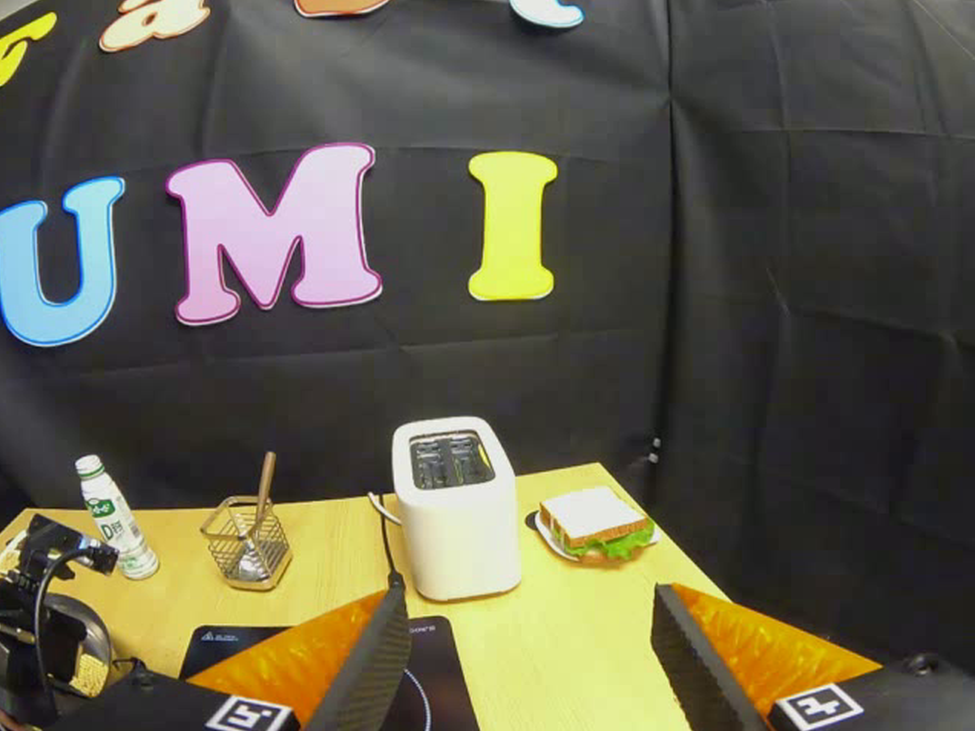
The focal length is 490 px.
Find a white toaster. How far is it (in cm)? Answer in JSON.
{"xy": [449, 460], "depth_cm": 56.4}
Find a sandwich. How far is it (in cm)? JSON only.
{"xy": [600, 529], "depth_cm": 55.9}
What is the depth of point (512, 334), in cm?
97.7
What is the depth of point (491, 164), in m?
0.884
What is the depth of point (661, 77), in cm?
99.6
